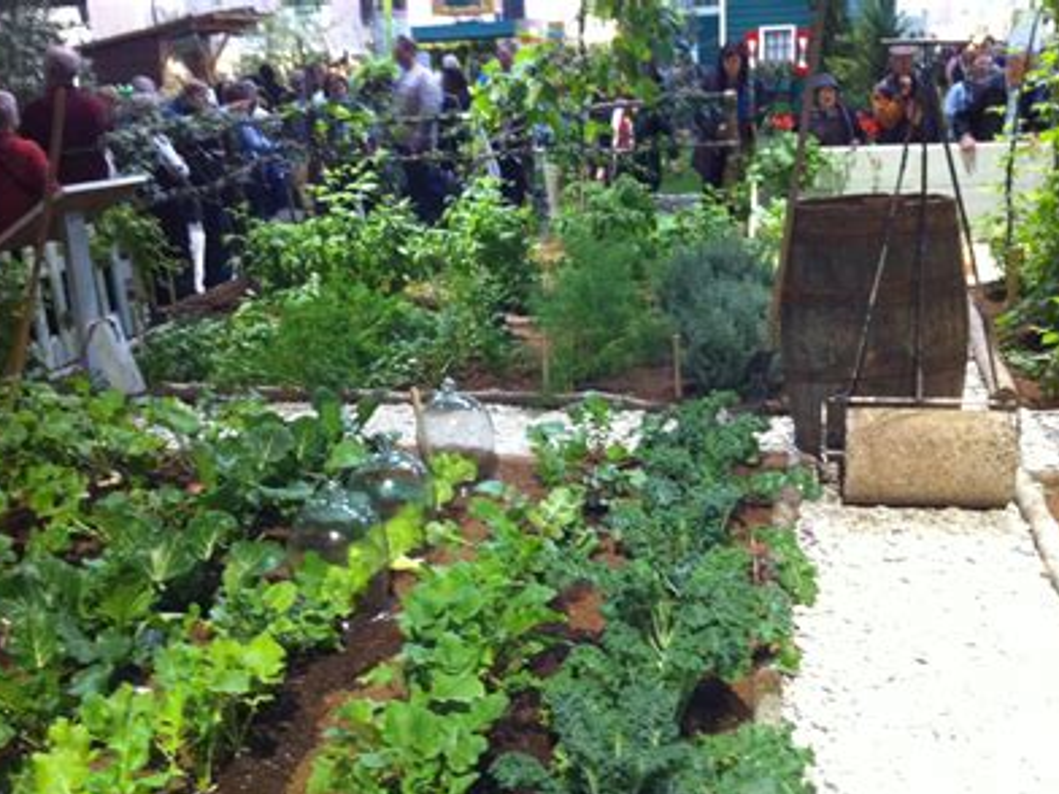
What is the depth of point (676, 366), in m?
6.30
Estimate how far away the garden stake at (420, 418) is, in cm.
483.2
